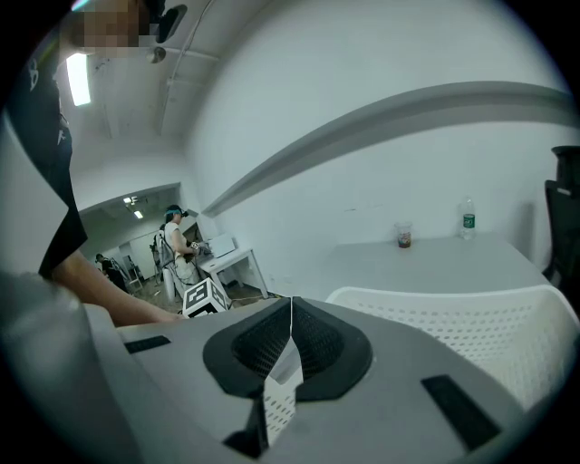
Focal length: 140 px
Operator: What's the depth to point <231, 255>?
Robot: 168 centimeters
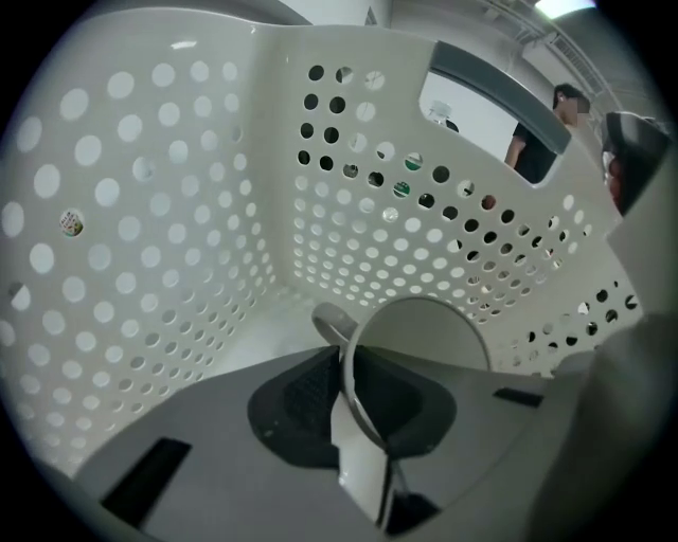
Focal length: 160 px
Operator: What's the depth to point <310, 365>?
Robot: 8 centimeters
